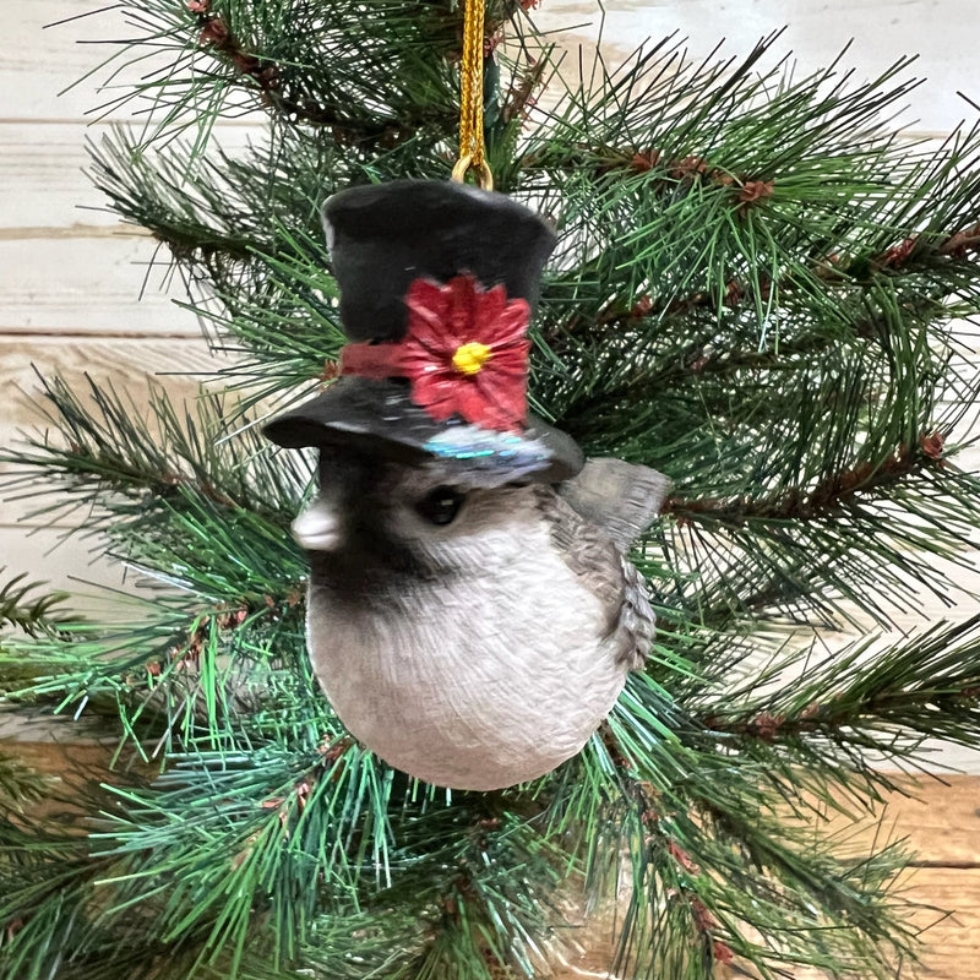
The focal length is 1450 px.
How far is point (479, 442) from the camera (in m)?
0.20
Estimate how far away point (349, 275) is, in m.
0.21
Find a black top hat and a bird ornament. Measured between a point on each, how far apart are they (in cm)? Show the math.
Black top hat: pixel (436, 332), depth ~ 20.5 cm
Bird ornament: pixel (461, 504), depth ~ 21.0 cm
Gap across the image ~ 2.5 cm
Depth gap = 21.0 - 20.5 = 0.5 cm
Distance = sqrt(gap across the image**2 + depth gap**2) = sqrt(2.5**2 + 0.5**2) = 2.5 cm
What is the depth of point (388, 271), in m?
0.21
